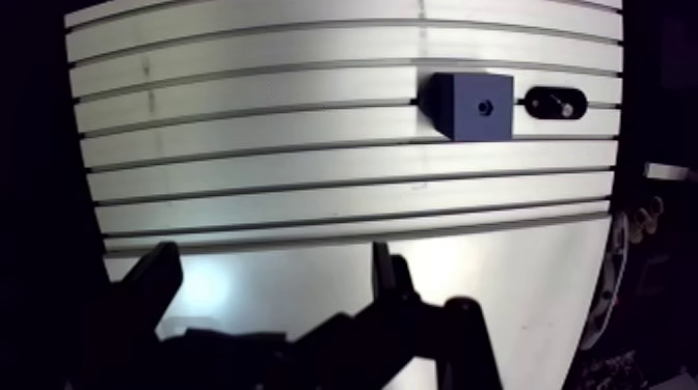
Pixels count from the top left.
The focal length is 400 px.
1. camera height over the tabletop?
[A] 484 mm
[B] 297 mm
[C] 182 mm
A
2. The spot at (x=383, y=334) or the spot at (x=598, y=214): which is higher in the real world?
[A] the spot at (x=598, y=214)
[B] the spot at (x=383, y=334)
B
